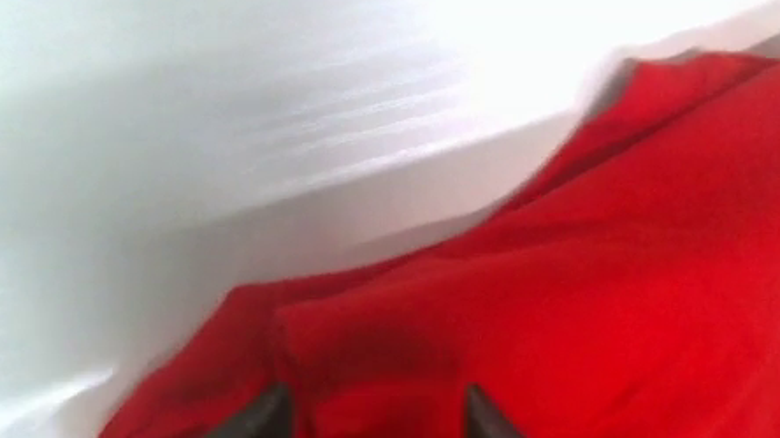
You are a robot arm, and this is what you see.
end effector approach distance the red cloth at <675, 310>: 3.0 cm
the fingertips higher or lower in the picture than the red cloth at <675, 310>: lower
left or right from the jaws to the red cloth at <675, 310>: right
